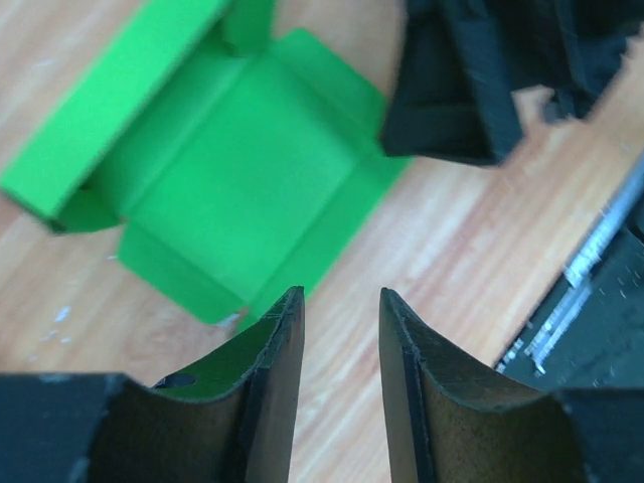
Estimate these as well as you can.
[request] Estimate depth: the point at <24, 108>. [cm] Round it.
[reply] 23
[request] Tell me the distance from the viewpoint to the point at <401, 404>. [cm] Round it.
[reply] 9
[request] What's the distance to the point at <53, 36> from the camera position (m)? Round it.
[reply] 0.23
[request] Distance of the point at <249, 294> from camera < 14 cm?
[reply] No.
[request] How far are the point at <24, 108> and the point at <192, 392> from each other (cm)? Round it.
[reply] 23
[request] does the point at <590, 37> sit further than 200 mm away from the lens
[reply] No.
